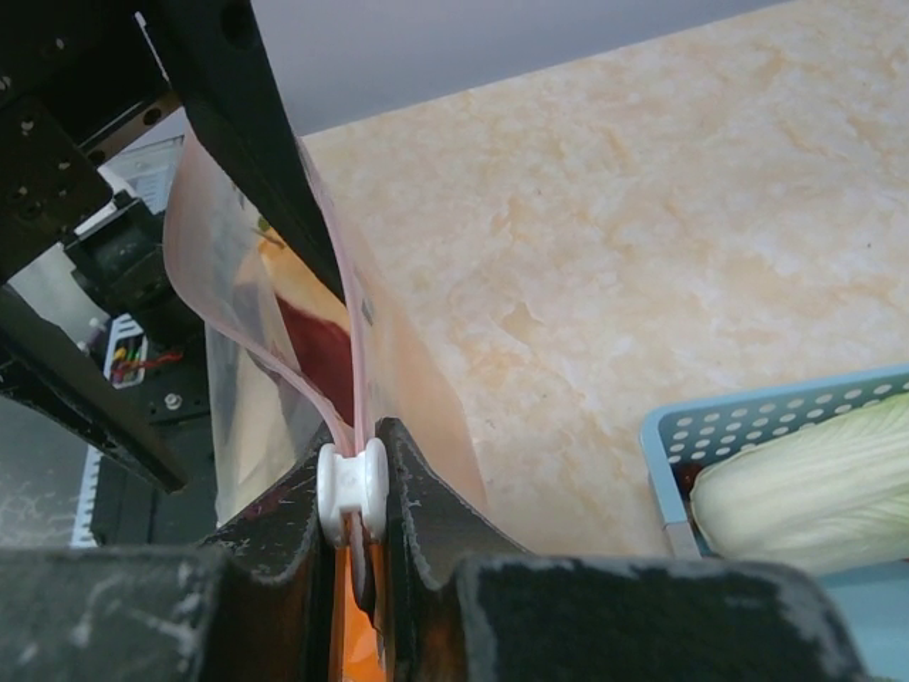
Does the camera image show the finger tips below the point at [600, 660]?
No.

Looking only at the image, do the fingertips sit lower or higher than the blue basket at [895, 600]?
In the image, the fingertips appear higher than the blue basket at [895, 600].

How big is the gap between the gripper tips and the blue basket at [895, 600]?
From the fingertips, the distance to the blue basket at [895, 600] comes to 35.8 cm.

